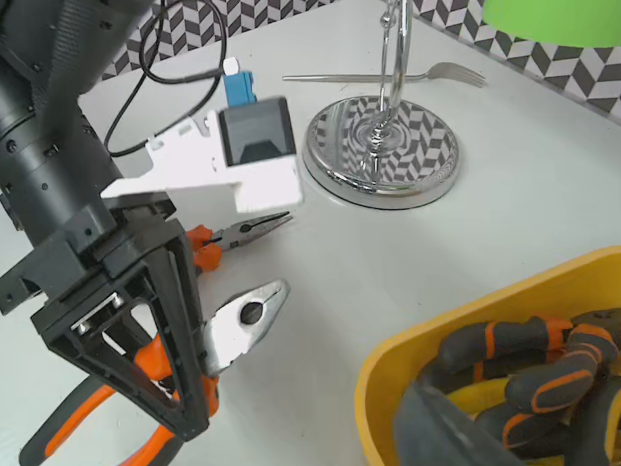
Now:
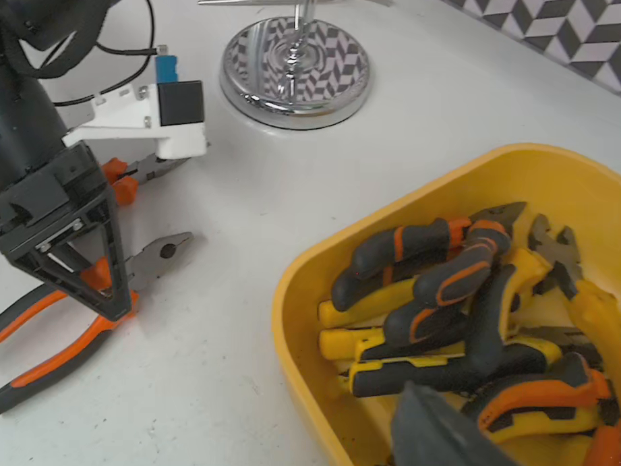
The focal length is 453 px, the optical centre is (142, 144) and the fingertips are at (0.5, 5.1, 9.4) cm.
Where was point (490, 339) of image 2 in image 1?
[594, 456]
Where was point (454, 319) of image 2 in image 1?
[552, 430]
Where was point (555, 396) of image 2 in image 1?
out of view
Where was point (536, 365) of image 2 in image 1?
out of view
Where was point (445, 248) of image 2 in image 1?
[543, 350]
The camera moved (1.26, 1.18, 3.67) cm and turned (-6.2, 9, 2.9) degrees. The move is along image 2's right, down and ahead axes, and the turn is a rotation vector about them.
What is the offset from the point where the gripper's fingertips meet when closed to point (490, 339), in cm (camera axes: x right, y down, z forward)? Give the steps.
Same point in image 1: (594, 456)
Lens distortion: small, but non-square pixels can throw off triangulation
Estimated depth ≈ 23.1 cm
Right of the camera ≈ 17.7 cm
Down from the camera ≈ 9.3 cm
From the fingertips = (right, down, depth) − fingertips = (17.7, 9.3, 23.1) − (0.5, 5.1, 9.4) = (17.2, 4.2, 13.7) cm
Between the fingers? no
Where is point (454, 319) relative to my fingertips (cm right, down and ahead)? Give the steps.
Same point in image 1: (552, 430)
Lens distortion: small, but non-square pixels can throw off triangulation
Estimated depth ≈ 25.0 cm
Right of the camera ≈ 17.1 cm
Down from the camera ≈ 9.0 cm
From the fingertips = (right, down, depth) − fingertips = (17.1, 9.0, 25.0) − (0.5, 5.1, 9.4) = (16.6, 3.9, 15.6) cm
Between the fingers? no
